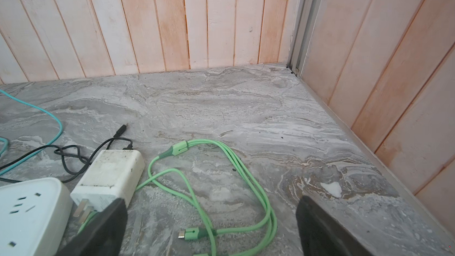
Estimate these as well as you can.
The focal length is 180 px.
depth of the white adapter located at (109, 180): 19.4 centimetres
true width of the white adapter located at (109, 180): 5.9 centimetres
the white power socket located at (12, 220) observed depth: 17.1 centimetres
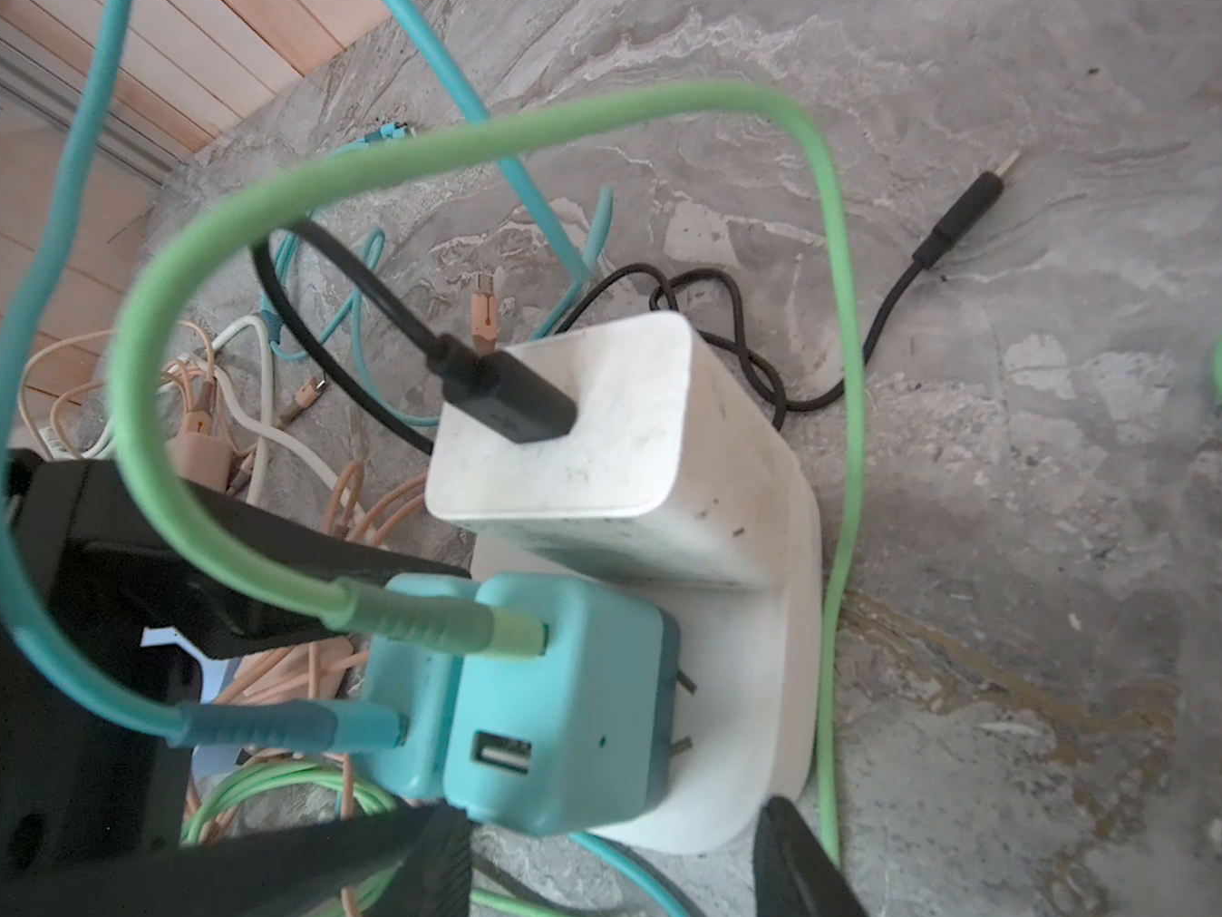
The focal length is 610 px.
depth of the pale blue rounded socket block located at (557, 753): 9.7 centimetres
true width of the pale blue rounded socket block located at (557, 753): 4.3 centimetres
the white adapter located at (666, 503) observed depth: 8.7 centimetres
